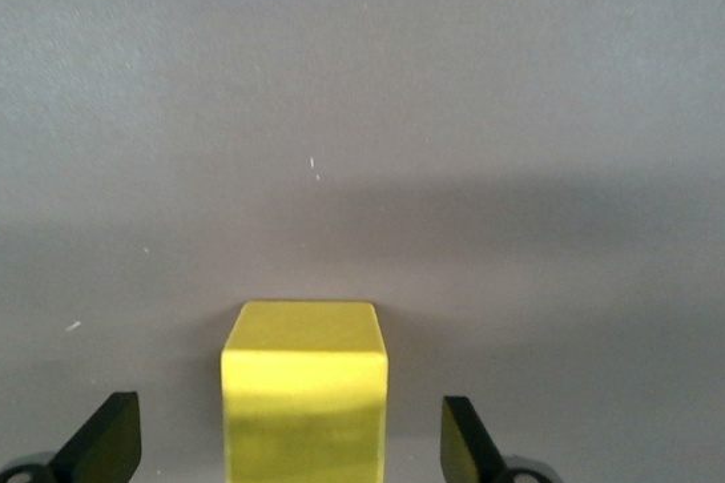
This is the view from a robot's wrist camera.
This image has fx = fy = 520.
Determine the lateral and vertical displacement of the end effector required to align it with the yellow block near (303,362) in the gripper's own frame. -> 0.3 cm to the right and 2.0 cm up.
